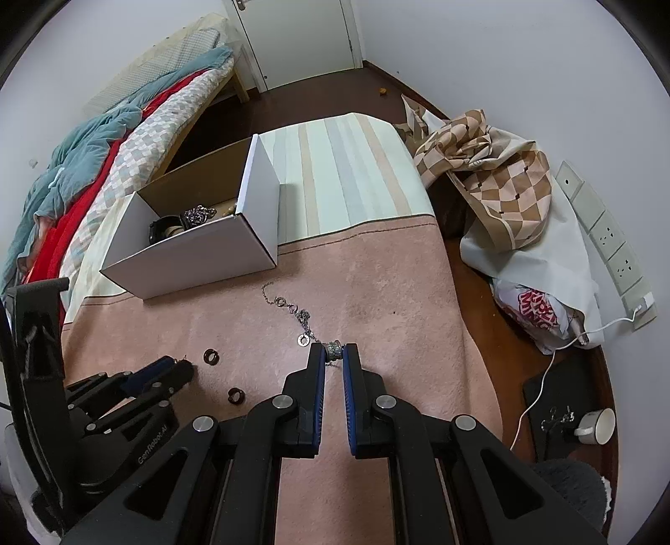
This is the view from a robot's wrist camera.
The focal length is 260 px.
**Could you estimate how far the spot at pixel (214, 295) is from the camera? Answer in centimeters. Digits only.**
22.5

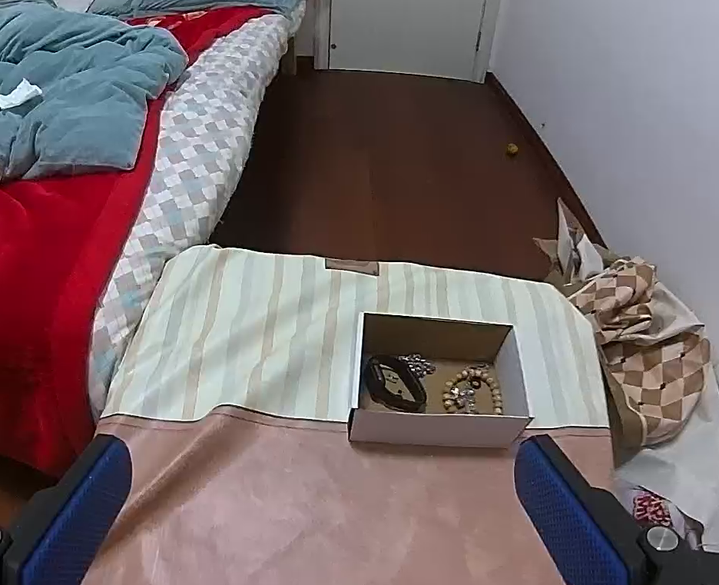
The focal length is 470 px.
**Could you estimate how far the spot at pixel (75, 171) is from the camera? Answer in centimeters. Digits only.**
68.6

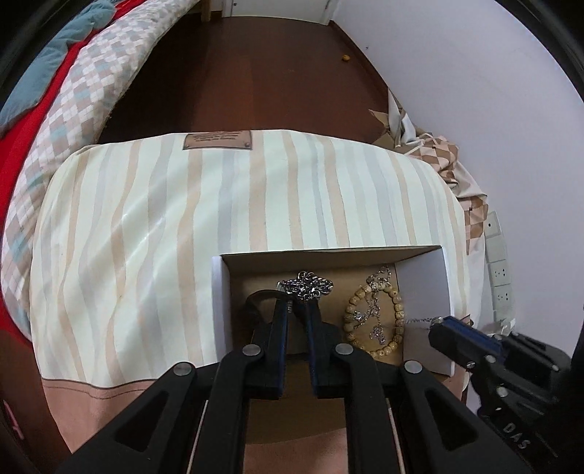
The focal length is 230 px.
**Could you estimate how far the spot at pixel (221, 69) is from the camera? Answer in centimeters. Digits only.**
82.9

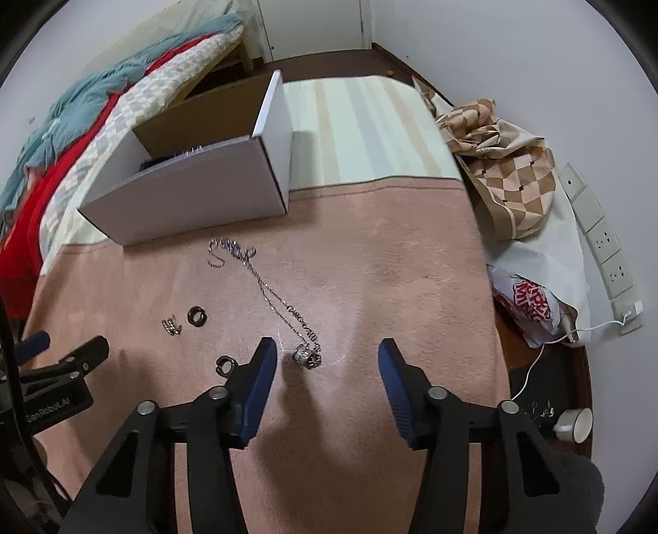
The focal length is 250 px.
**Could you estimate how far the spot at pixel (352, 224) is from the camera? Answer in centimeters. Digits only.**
17.2

